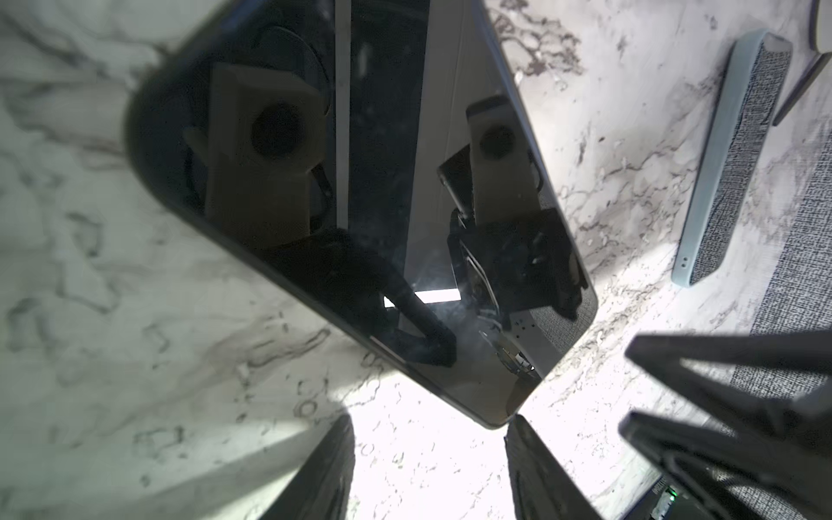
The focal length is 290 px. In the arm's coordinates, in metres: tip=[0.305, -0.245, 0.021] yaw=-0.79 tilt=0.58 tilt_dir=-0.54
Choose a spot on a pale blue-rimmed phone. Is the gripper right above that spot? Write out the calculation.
Pale blue-rimmed phone: at (729, 157)
Going straight down, the gripper lands at: (401, 403)
Gap right in the picture: about 0.224 m
Gap up in the picture: about 0.080 m
Picture right, in the arm's axes = (cos(yaw), sin(yaw)) = (cos(-0.79), sin(-0.79)) = (0.704, -0.710)
Picture up, in the arm's axes = (-sin(yaw), cos(yaw)) = (0.710, 0.704)
Move = gap right * picture right + gap up * picture up = 0.224 * (0.704, -0.710) + 0.080 * (0.710, 0.704) = (0.214, -0.103) m
Goal = tip + move = (0.305, -0.245) + (0.214, -0.103) = (0.519, -0.348) m
Length of the move = sqrt(0.214^2 + (-0.103)^2) = 0.237 m
Lined up (within 0.02 m)? 0.237 >= 0.02, so no
